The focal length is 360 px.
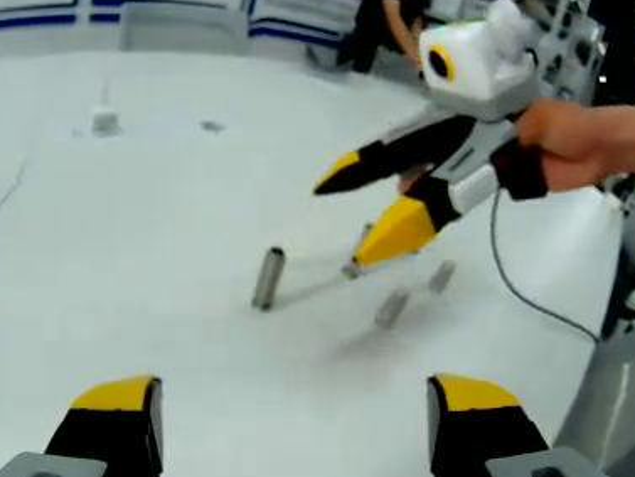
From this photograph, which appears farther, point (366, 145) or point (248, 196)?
point (248, 196)

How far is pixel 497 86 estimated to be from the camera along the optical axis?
191mm

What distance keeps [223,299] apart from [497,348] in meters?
0.27

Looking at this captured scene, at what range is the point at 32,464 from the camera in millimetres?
42

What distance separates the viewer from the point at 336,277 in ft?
1.10

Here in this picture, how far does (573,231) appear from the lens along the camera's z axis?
678 mm

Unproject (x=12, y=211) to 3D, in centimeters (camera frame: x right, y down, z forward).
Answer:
(-29.4, -2.0, 25.3)

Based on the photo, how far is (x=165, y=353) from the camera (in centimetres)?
21.9

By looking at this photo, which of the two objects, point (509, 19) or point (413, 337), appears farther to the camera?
point (413, 337)

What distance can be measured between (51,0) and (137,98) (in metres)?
1.63

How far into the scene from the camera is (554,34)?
1.58 metres

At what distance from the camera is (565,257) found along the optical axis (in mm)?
547

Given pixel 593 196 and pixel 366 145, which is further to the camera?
pixel 593 196

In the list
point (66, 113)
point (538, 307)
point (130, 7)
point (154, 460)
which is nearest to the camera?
point (154, 460)

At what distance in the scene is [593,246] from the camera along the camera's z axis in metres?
0.66

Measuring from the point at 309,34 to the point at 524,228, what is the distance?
2.35 m

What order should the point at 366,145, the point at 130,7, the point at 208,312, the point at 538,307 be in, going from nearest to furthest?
the point at 208,312 < the point at 366,145 < the point at 538,307 < the point at 130,7

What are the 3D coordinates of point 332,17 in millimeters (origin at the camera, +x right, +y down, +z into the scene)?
(145, -1670, 2351)

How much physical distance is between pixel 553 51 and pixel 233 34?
6.396 feet

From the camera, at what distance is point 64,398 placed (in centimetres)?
16.3

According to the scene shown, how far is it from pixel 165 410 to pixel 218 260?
0.15 m

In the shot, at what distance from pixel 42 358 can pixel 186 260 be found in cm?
14.9

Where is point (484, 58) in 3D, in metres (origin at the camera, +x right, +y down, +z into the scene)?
(0.108, -0.110, 0.187)
